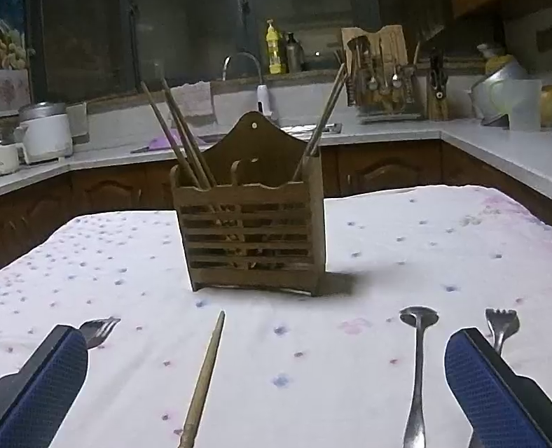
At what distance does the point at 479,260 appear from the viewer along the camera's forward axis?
1.478 feet

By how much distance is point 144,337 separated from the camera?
37.5cm

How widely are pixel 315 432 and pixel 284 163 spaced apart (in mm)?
295

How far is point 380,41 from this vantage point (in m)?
1.642

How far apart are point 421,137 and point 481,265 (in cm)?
102.3

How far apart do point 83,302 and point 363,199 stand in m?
0.482

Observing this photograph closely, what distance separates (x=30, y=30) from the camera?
214.6 centimetres

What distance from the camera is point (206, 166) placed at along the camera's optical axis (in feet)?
1.598

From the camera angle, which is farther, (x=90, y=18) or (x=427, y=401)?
(x=90, y=18)

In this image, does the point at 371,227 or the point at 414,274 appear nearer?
the point at 414,274

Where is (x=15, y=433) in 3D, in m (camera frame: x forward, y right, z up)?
(0.067, -0.051, -0.042)

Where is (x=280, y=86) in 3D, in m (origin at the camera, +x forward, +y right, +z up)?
(1.924, 0.023, 0.634)

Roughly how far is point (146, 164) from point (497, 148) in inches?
47.11

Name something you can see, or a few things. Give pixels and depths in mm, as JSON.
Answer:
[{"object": "spoon", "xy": [417, 383], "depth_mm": 277}, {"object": "small fork", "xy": [501, 327], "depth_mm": 317}, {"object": "chopstick", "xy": [197, 418], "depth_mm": 266}, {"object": "slatted wooden holder", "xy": [255, 229], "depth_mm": 432}]

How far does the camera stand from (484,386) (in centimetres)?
8.8

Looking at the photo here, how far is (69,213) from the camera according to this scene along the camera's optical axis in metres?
1.622

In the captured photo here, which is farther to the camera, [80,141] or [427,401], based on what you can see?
[80,141]

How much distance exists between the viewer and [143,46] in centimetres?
215.4
